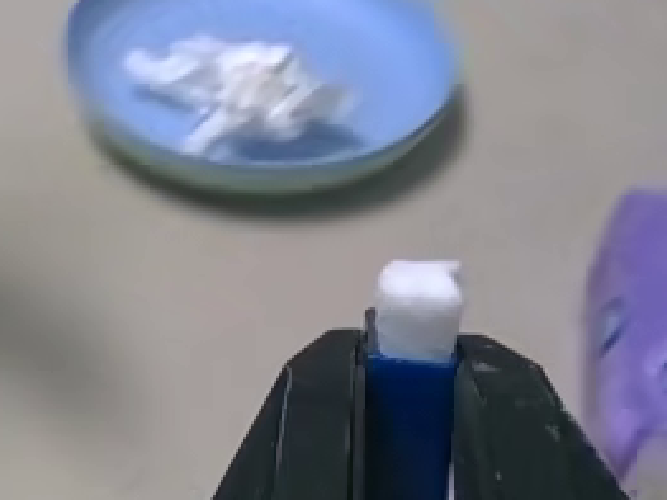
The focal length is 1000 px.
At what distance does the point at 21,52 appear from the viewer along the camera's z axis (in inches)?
20.84

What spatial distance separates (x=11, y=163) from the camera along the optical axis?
46.2 cm

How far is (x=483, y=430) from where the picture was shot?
0.105m

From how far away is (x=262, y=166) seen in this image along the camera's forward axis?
1.372 ft

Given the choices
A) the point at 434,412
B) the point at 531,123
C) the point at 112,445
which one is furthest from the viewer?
the point at 531,123

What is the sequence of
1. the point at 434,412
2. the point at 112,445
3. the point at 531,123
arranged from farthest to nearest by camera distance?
1. the point at 531,123
2. the point at 112,445
3. the point at 434,412

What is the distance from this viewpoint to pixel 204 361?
1.255ft

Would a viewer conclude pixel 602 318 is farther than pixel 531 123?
No

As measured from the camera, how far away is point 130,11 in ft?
1.722

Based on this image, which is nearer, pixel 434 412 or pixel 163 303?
pixel 434 412

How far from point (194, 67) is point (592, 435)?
248 mm

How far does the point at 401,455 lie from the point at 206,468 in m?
0.237

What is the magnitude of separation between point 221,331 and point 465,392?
289 mm

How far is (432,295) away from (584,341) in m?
0.293

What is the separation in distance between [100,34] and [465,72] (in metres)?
0.193

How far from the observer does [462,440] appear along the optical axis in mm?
107

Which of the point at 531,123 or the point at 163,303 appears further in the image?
the point at 531,123

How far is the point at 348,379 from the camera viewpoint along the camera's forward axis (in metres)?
0.113

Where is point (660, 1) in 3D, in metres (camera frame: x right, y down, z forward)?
(0.198, -0.150, 0.615)

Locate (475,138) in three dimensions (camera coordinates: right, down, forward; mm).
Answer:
(70, -55, 500)

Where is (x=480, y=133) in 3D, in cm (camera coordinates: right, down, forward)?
(7.3, -5.8, 50.4)

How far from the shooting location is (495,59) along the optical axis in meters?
0.554

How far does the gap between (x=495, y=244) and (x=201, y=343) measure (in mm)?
140
